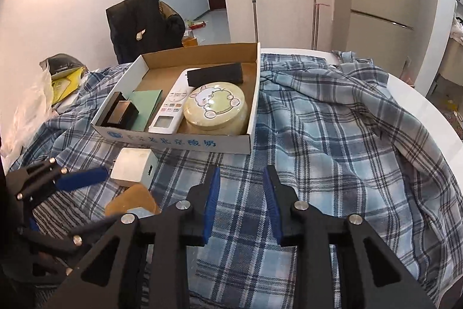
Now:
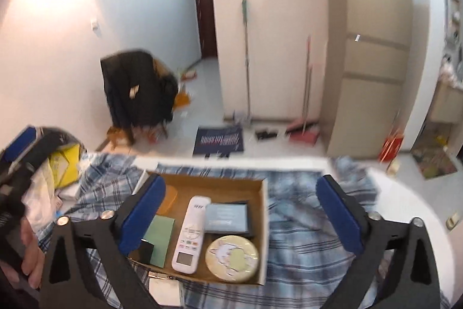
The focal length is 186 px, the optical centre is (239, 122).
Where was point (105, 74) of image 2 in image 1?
[111, 21]
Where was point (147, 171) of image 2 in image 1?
[141, 56]
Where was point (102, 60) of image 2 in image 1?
[108, 9]
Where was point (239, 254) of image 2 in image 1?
[223, 96]
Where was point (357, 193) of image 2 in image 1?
[361, 71]
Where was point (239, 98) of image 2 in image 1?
[246, 37]
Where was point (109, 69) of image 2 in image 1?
[115, 16]
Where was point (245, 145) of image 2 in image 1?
hidden
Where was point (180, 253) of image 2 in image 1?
[160, 117]
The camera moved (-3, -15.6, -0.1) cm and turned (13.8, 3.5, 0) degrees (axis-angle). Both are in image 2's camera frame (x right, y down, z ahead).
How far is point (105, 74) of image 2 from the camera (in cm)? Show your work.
In image 1: (111, 21)
Lens distortion: too large to triangulate
Depth ≈ 115.5 cm
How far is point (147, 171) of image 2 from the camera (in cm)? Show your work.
In image 1: (141, 56)
Lens distortion: too large to triangulate
Depth ≈ 33.6 cm
